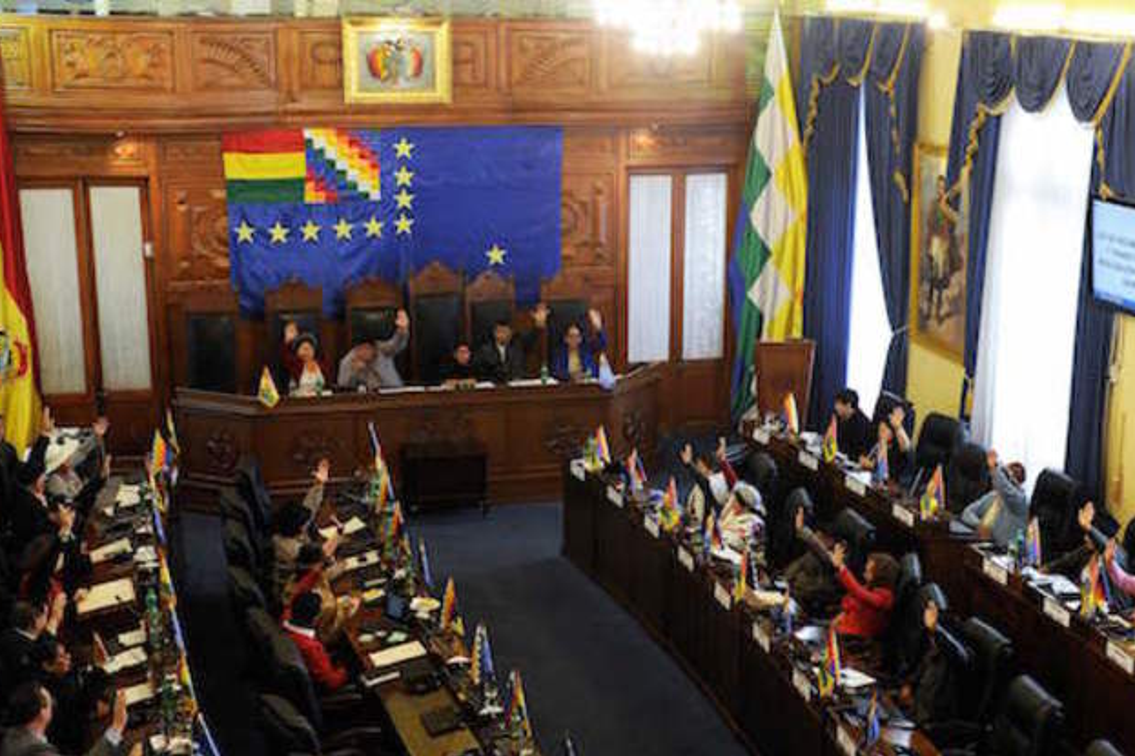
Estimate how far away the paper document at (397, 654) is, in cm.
961.7
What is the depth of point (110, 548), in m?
11.023
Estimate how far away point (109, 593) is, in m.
10.156
